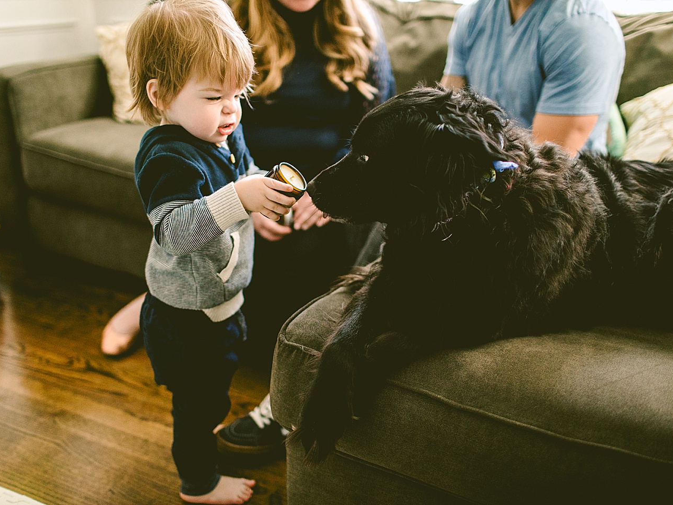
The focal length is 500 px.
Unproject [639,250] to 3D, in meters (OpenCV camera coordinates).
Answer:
(0.67, 0.00, 1.09)

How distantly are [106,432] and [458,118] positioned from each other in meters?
1.36

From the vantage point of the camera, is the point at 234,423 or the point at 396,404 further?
the point at 234,423

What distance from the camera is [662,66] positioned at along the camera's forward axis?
1.67 meters

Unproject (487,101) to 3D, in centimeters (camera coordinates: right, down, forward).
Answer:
(30, -30, 98)

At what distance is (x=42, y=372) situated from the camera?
5.69 ft

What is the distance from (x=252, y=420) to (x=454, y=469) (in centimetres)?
72

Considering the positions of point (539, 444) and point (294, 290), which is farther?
point (294, 290)

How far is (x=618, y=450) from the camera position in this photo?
0.84 meters

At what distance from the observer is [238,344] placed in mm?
1269

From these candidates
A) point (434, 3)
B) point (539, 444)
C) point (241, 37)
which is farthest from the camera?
point (434, 3)

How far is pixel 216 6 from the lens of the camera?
1047 mm

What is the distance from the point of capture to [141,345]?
1.91 metres

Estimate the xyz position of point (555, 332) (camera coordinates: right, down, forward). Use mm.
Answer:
(470, 171, 1067)

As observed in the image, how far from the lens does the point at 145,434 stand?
1.51 m

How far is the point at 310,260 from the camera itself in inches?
63.9

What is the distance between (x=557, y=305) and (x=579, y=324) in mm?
92

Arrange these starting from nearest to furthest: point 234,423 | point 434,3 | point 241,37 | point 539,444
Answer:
point 539,444 → point 241,37 → point 234,423 → point 434,3

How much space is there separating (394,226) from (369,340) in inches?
9.2

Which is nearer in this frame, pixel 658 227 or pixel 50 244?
pixel 658 227

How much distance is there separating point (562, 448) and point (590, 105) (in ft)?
3.17

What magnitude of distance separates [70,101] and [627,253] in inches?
97.5

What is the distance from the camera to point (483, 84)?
1.65 metres
